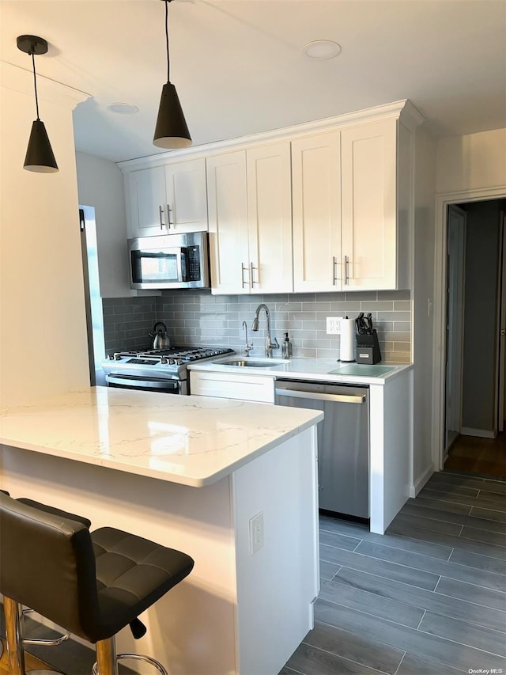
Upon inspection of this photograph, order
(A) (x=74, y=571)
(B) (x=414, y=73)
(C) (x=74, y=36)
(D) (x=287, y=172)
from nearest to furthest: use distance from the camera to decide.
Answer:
1. (A) (x=74, y=571)
2. (C) (x=74, y=36)
3. (B) (x=414, y=73)
4. (D) (x=287, y=172)

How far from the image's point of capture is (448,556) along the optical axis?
2.64 m

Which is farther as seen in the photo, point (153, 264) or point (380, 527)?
point (153, 264)

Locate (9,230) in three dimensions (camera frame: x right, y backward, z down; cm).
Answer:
(-115, -229, -51)

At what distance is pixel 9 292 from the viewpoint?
2.30m

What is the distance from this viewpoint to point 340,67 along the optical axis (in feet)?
7.84

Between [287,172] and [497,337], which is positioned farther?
[497,337]

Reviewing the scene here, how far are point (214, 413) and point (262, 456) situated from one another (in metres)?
0.37

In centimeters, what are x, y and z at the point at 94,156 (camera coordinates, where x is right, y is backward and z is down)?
(-126, -385, -144)

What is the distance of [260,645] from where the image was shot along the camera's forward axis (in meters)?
1.73

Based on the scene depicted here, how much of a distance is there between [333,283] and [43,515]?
8.06 ft

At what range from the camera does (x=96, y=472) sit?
1.89 m

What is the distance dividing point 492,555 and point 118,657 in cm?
203

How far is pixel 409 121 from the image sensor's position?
3.04 meters

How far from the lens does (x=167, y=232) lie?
397 cm

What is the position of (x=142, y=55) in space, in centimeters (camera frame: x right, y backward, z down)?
(-50, -221, -128)

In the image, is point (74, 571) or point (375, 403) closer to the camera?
point (74, 571)

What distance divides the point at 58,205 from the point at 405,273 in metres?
2.15

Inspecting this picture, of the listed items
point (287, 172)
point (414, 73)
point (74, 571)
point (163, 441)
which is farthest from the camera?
point (287, 172)

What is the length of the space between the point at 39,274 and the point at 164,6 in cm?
133

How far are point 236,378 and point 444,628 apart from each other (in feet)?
6.10

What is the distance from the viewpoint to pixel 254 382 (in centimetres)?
328

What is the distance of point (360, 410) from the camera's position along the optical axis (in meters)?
2.89
